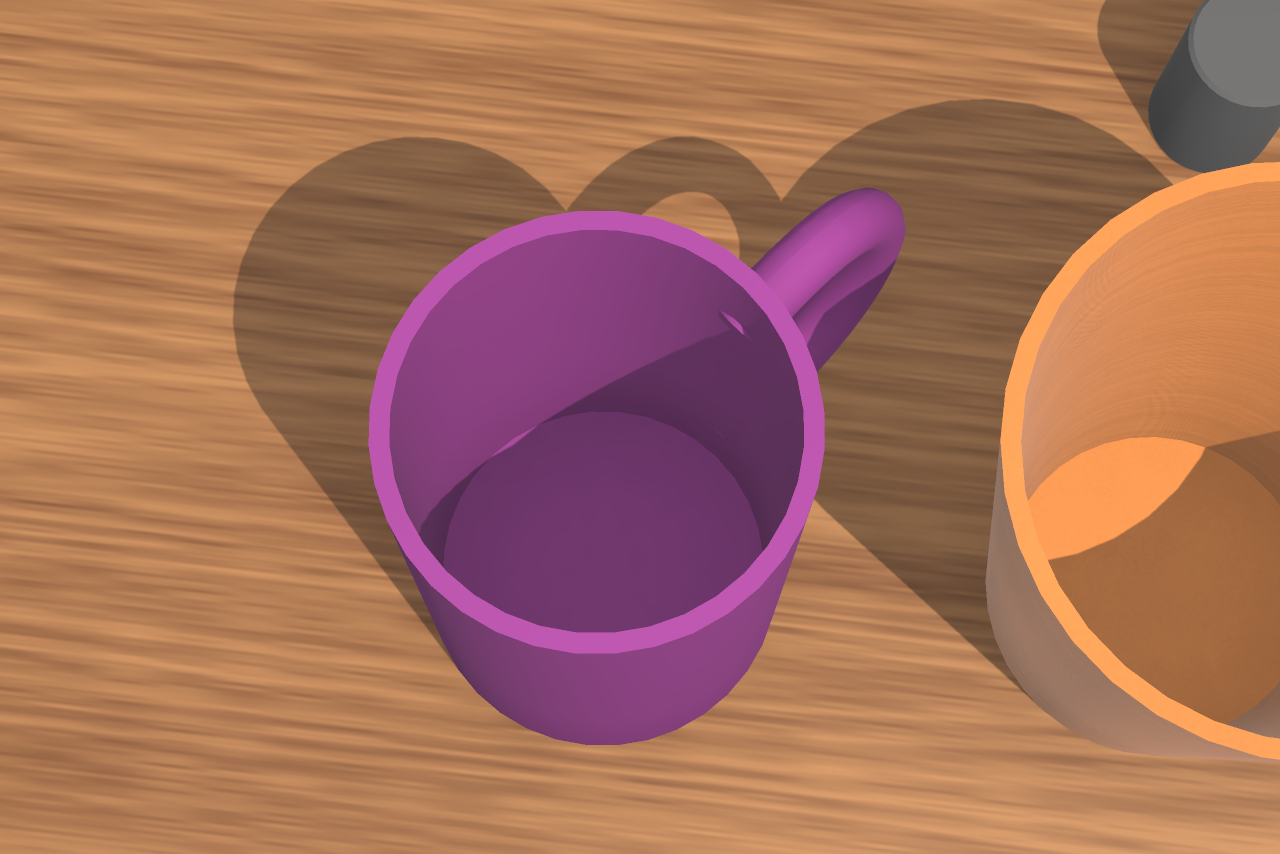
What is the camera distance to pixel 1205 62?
0.458 meters

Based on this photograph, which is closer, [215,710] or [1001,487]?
[1001,487]

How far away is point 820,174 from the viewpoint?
0.492 m

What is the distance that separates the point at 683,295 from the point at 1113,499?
0.397 feet

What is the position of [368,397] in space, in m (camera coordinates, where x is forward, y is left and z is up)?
(0.481, 0.052, 0.006)

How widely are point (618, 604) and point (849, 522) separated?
4.7 cm

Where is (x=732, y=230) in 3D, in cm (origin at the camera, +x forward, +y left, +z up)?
(48.9, -1.8, 3.8)

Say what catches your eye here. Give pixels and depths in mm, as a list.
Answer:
- cylinder (1220, 86): 456 mm

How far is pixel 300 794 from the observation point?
0.463 m

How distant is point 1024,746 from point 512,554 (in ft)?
0.335

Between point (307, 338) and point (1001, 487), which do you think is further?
point (307, 338)

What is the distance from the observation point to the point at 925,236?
0.489 meters

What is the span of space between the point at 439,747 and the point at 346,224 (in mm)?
104

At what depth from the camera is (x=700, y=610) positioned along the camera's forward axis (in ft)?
1.167

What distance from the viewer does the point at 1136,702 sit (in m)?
0.358

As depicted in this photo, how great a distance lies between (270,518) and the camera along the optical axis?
0.475 meters

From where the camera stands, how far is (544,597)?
1.534 feet
